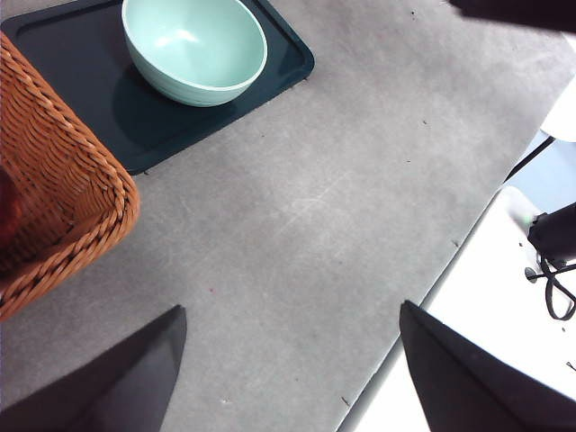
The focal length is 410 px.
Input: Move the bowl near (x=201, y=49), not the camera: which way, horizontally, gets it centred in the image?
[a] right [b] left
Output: a
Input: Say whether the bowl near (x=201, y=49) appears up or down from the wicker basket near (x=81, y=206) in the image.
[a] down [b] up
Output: b
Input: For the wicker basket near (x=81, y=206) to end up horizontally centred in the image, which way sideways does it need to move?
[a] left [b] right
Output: b
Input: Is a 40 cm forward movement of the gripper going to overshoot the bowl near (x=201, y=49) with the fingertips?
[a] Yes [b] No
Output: a
